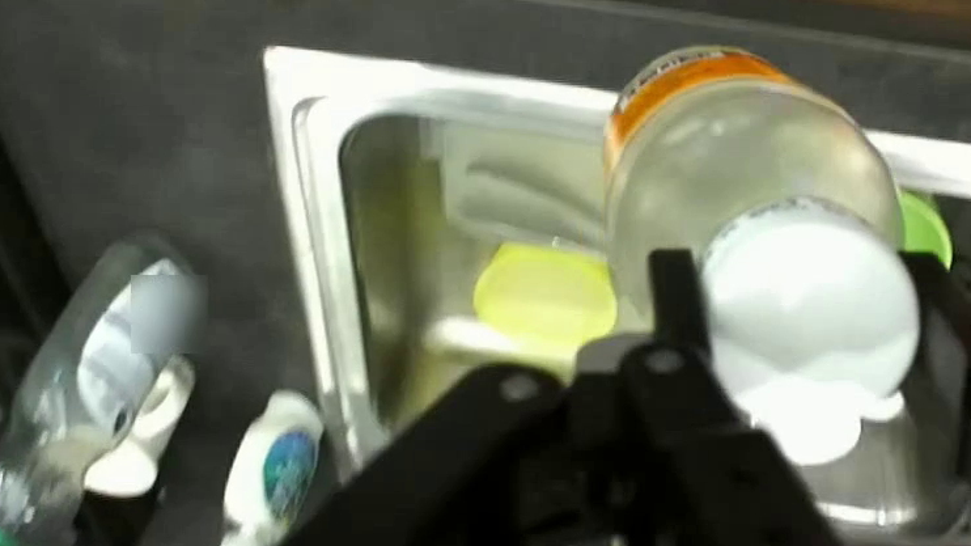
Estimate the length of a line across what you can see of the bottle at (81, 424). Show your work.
Actual size: about 6.5 cm
Opposite edges: (20, 385), (115, 446)
Apparent size = sqrt((115 - 20)^2 + (446 - 385)^2) = 113 px
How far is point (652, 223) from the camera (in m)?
0.19
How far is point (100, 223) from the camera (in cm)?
67.5
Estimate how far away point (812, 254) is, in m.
0.15
